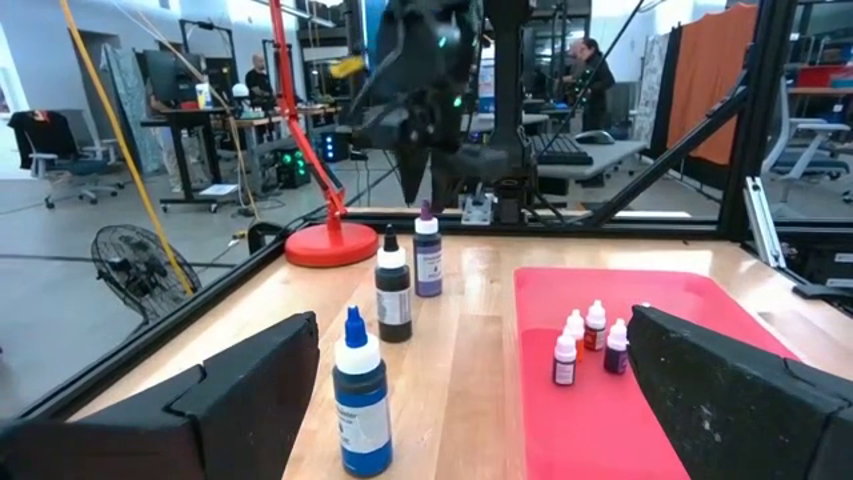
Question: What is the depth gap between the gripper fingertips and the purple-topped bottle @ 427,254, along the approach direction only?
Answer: 39.2 centimeters.

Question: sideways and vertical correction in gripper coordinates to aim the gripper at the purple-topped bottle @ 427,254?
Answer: Left: 1.5 centimeters; down: 13.5 centimeters.

